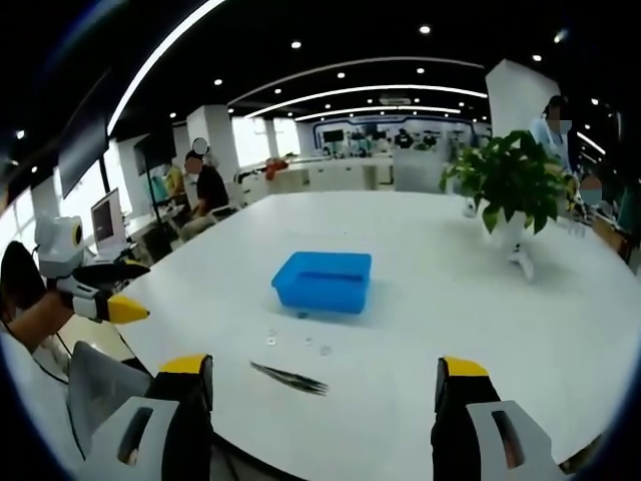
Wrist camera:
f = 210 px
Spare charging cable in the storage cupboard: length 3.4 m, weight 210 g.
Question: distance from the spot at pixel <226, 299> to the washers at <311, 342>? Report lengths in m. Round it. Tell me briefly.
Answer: The 3D distance between the spot at pixel <226, 299> and the washers at <311, 342> comes to 0.23 m.

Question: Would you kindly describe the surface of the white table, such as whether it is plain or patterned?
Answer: The tabletop is plain and smooth, with no obvious pattern.

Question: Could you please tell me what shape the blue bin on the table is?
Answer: Roughly rectangular

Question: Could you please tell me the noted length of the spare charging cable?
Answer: 3.4 m

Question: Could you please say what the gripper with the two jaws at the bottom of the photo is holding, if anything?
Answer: It isn't holding anything; its jaws are apart with nothing between them.

